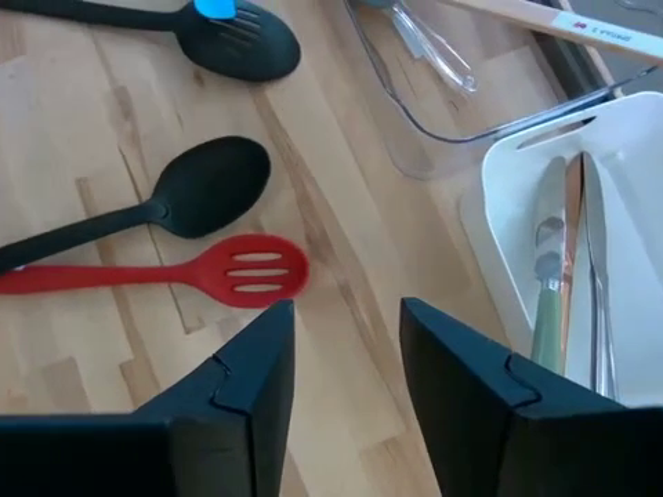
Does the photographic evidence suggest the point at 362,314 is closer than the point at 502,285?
No

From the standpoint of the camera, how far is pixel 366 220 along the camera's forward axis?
358mm

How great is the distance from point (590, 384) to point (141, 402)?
1.011 ft

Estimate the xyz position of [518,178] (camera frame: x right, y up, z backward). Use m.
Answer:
(0.146, 0.055, -0.357)

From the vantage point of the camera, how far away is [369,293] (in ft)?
1.146

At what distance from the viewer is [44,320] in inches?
13.48

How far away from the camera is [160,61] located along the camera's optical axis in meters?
0.378

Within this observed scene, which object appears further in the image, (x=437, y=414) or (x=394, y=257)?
(x=394, y=257)

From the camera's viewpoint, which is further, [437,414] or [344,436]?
[344,436]

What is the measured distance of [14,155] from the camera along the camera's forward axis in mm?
363

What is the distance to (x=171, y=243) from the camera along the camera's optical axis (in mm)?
353

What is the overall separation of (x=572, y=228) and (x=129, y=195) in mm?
341

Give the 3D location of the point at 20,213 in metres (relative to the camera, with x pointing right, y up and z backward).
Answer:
(-0.256, 0.029, -0.355)

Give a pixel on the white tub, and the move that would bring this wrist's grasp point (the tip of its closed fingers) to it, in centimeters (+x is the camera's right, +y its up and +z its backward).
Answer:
[647,207], offset (22.8, 4.8, -23.1)

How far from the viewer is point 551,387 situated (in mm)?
67

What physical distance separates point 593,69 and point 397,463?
0.339 m

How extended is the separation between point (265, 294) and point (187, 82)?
0.639 ft

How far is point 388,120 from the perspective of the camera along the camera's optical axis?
37.2 centimetres
